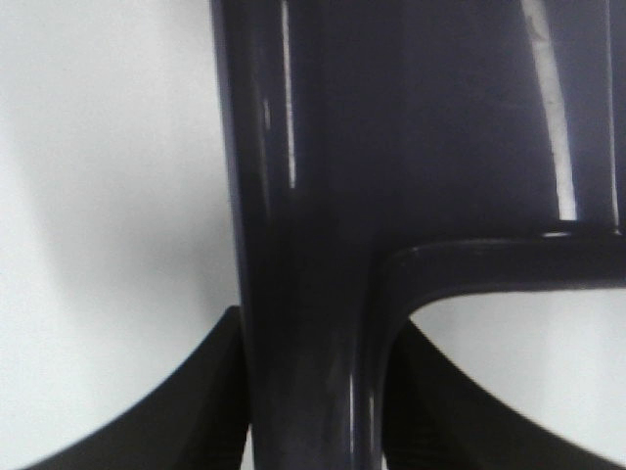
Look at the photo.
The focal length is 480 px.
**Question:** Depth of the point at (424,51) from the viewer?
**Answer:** The distance between the lens and the point at (424,51) is 11.7 centimeters.

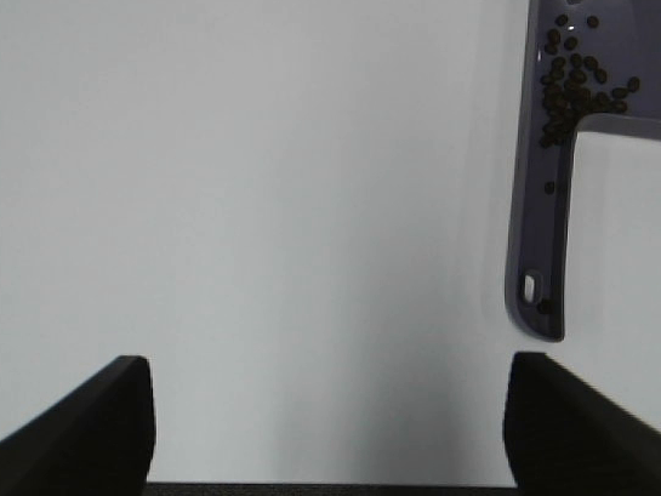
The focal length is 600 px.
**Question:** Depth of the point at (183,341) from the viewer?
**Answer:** The distance between the lens and the point at (183,341) is 35.4 centimeters.

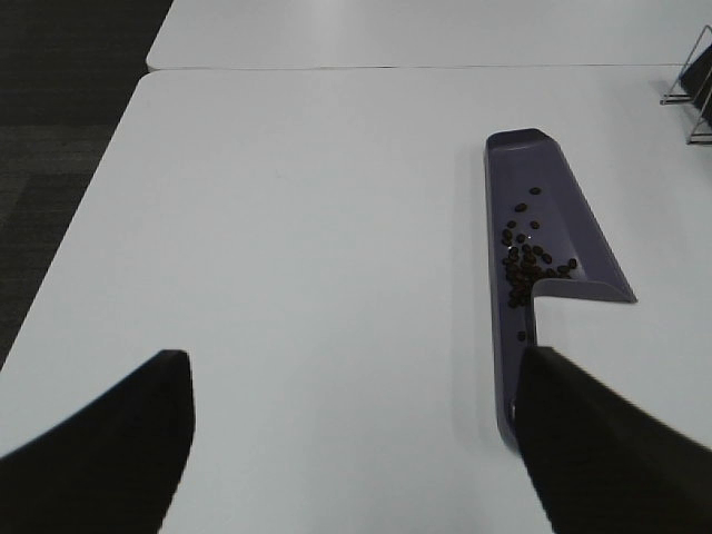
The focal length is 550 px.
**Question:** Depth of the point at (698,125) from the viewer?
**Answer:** The distance between the lens and the point at (698,125) is 56.4 centimeters.

